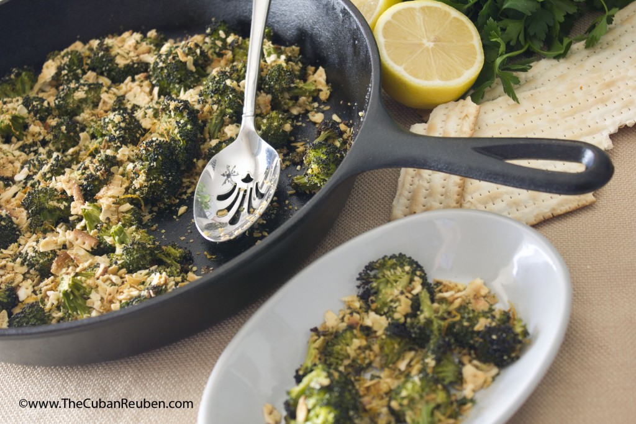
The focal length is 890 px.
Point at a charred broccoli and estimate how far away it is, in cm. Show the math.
Pixel: (489, 335)
Endpoints: (449, 321), (522, 345)
Size in the image = √((522 − 449)² + (345 − 321)²) = 77 px
True size ≈ 3.6 cm
Distance from the camera = focal length × true size ÷ size in the image = 890 × 3.6 ÷ 77 = 41.6 cm
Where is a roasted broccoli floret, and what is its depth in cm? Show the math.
Pixel: (222, 98)
Endpoints: (212, 138), (233, 63)
Size in the image = √((233 − 212)² + (138 − 63)²) = 78 px
True size ≈ 4.8 cm
Distance from the camera = focal length × true size ÷ size in the image = 890 × 4.8 ÷ 78 = 54.8 cm
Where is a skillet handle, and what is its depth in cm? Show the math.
Pixel: (477, 157)
Endpoints: (354, 144), (612, 171)
Size in the image = √((612 − 354)² + (171 − 144)²) = 259 px
True size ≈ 12.4 cm
Distance from the camera = focal length × true size ÷ size in the image = 890 × 12.4 ÷ 259 = 42.6 cm
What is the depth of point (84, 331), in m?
0.427
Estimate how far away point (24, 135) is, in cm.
57.0
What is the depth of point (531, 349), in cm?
41.4
